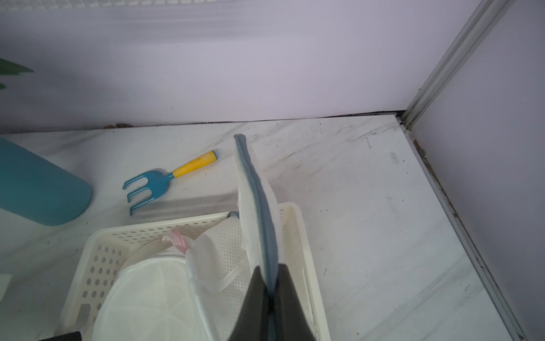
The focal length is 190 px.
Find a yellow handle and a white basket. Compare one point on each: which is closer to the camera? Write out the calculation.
Yellow handle: at (207, 158), depth: about 44.4 cm
White basket: at (112, 244), depth: about 31.4 cm
Compare the depths: 31.4 < 44.4
Closer to the camera: white basket
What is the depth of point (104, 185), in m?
0.44
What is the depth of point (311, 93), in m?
0.48
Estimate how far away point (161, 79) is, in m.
0.42
